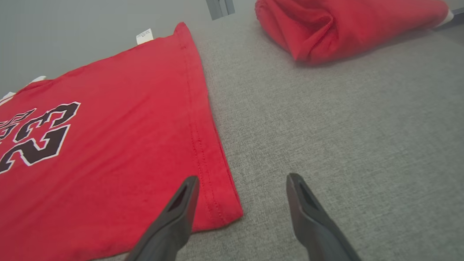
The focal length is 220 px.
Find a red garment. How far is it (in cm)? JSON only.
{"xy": [327, 21], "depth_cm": 17.3}
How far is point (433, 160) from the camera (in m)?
0.119
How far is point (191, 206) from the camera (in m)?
0.089
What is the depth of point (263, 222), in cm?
11.8
